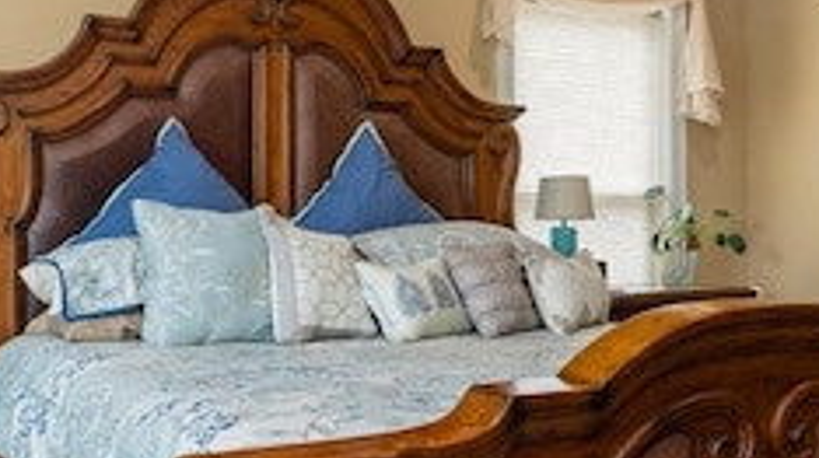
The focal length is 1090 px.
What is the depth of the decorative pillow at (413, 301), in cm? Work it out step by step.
Edges: (358, 263), (471, 331)
Physical size: about 38.6 cm
Size in the image = sqrt((471 - 358)^2 + (331 - 263)^2) = 132 px
Depth = focal length * physical size / size in the image = 1090 * 38.6 / 132 = 318.7 cm
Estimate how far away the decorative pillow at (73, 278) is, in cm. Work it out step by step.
Edges: (21, 277), (141, 277)
Physical size: about 35.2 cm
Size in the image = 141 - 21 = 120 px
Depth = focal length * physical size / size in the image = 1090 * 35.2 / 120 = 319.7 cm
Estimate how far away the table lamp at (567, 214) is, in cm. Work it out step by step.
Edges: (565, 174), (565, 256)
Physical size: about 32.6 cm
Size in the image = 256 - 174 = 82 px
Depth = focal length * physical size / size in the image = 1090 * 32.6 / 82 = 433.3 cm
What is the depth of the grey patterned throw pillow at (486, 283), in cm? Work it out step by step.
Edges: (475, 241), (505, 336)
Physical size: about 29.9 cm
Size in the image = sqrt((505 - 475)^2 + (336 - 241)^2) = 100 px
Depth = focal length * physical size / size in the image = 1090 * 29.9 / 100 = 325.9 cm
